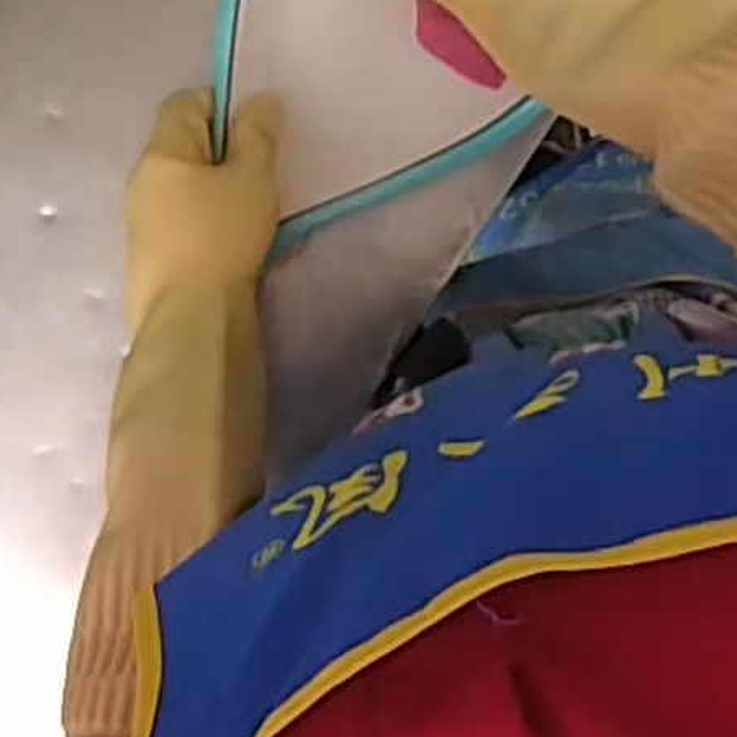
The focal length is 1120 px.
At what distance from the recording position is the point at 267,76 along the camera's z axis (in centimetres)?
53.8

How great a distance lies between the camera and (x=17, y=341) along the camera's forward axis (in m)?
0.562

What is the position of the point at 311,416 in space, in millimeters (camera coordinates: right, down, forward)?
(-30, 24, 576)

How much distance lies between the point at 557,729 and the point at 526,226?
0.594m

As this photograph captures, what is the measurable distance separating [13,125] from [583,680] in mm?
437

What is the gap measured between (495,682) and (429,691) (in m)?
0.013

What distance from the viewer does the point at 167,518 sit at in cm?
44.1

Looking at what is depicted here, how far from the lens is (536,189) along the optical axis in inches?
32.93

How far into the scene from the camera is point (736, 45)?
40.4cm

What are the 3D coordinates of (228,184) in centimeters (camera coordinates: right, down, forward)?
(-6.3, -8.3, 49.4)

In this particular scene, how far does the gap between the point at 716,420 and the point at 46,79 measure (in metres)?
0.388

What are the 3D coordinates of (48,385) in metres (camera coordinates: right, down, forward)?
(-0.167, 0.009, 0.569)

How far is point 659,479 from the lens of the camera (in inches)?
11.67

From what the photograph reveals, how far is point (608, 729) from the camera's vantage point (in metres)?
0.214

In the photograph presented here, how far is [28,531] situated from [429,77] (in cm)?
31.2

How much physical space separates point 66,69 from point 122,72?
0.029 m

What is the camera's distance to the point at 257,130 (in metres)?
0.527

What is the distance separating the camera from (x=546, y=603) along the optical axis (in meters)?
0.228
